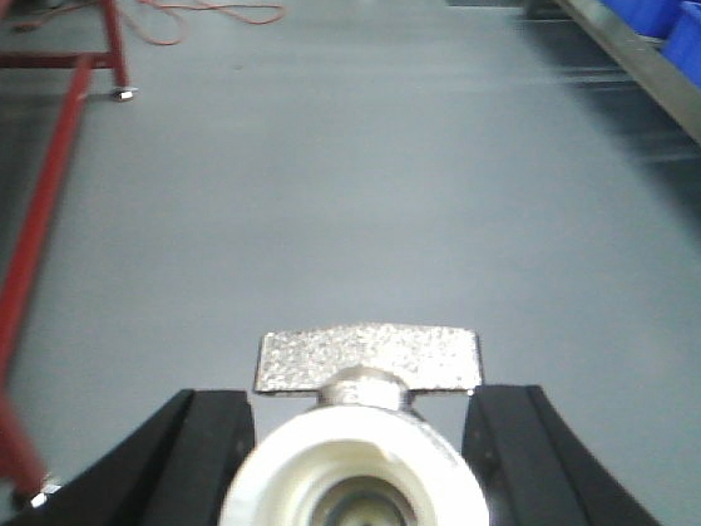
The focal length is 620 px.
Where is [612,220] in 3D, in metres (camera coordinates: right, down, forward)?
(0.763, -0.125, 1.811)

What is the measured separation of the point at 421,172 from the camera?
6.335ft

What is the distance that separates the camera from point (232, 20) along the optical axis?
2607mm

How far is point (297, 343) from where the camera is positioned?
13.8 centimetres

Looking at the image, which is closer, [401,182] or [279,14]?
[401,182]

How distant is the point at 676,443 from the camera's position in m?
1.293

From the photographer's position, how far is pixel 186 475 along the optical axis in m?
0.105

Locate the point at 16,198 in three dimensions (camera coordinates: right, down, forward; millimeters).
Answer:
(-939, -181, 1751)

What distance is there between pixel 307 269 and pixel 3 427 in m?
0.782

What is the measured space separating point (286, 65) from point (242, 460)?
2.411 meters

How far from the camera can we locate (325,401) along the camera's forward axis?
112 millimetres

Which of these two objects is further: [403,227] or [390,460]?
[403,227]

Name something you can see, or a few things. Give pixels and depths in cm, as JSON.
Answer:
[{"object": "silver valve", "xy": [366, 359], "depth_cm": 12.5}]

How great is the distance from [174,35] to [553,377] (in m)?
1.970

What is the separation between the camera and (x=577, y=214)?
6.000ft

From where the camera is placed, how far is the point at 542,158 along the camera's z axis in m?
2.021

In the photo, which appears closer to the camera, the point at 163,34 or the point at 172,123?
the point at 172,123

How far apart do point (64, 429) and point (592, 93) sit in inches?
83.85
